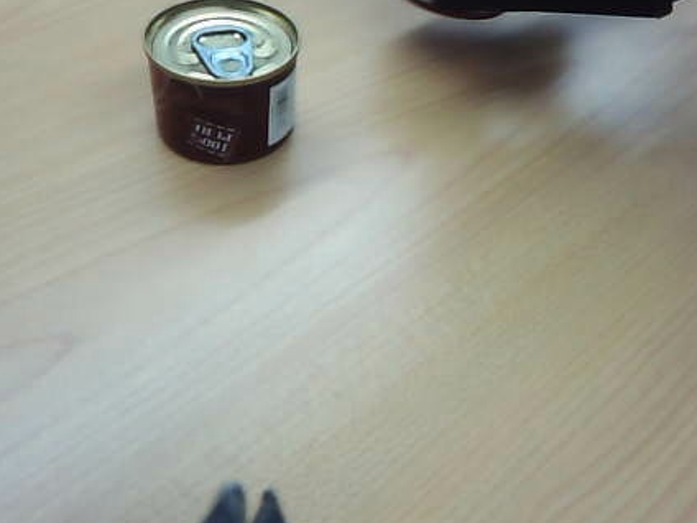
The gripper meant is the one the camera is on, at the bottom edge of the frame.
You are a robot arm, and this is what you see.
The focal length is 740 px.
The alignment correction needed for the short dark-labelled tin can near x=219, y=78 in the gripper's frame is 0.03 m left and 0.00 m up.
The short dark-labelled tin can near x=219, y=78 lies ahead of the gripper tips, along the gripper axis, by 0.17 m.
